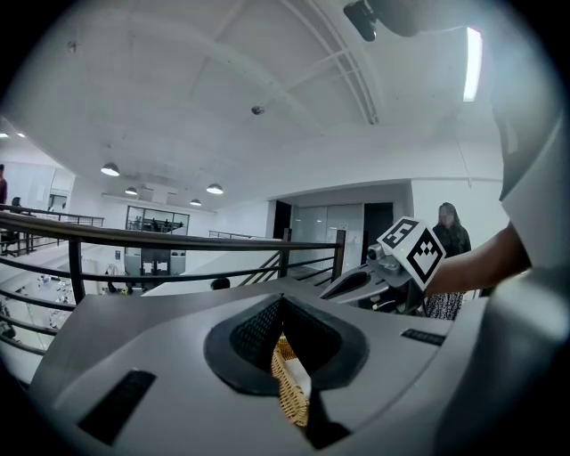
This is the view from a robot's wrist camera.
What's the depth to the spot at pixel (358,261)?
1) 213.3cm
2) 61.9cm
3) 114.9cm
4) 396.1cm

4) 396.1cm

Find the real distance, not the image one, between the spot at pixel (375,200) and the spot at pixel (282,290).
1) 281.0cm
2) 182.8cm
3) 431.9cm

3) 431.9cm

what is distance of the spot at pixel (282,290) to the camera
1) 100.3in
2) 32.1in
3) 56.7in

2) 32.1in

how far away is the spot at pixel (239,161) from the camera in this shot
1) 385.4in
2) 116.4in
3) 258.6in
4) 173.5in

4) 173.5in

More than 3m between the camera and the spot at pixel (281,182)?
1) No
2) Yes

2) Yes

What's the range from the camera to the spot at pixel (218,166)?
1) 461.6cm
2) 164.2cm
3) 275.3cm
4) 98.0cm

1) 461.6cm

